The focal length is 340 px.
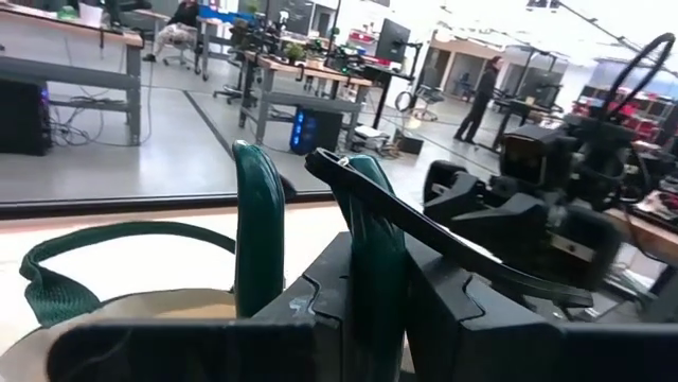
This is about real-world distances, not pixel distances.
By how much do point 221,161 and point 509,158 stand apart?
308.6cm

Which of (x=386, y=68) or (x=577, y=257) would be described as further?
(x=386, y=68)

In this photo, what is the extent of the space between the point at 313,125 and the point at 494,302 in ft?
11.988

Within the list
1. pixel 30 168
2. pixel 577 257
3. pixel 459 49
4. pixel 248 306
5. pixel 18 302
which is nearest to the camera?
pixel 248 306

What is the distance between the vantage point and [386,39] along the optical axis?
3664 mm

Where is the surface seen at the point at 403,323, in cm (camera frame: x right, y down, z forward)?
(1.6, 3.3, 8.7)

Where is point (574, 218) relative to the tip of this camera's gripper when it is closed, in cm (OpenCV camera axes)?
(17.4, 0.0, 15.8)

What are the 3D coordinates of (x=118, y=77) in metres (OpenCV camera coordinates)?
(-1.849, -0.962, 2.813)

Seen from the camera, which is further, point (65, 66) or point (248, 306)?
point (65, 66)

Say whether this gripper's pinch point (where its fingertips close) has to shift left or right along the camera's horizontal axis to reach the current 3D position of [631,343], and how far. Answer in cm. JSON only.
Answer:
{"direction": "right", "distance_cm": 2.0}

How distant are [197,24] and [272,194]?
571.4 centimetres

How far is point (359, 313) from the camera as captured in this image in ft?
0.289

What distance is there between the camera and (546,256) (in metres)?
0.285

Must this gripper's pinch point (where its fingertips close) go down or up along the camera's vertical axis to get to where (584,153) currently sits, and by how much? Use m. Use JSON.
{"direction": "up", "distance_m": 0.058}

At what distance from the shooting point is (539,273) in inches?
11.49

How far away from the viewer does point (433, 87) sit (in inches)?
215.05

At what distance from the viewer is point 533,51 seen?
4.734 metres

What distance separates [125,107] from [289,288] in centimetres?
360.4

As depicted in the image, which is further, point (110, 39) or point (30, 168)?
point (110, 39)

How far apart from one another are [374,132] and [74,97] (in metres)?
3.199

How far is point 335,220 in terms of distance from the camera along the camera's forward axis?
670 millimetres

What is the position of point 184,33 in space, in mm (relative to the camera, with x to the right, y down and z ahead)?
(-2213, -2273, 4815)

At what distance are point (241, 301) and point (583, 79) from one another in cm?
563.9

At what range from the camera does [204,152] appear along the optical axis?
10.616 feet

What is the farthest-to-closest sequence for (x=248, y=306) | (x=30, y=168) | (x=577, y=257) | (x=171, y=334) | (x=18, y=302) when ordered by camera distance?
(x=30, y=168), (x=18, y=302), (x=577, y=257), (x=248, y=306), (x=171, y=334)

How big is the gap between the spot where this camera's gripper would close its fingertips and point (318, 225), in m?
0.527

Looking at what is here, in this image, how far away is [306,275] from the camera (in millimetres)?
76
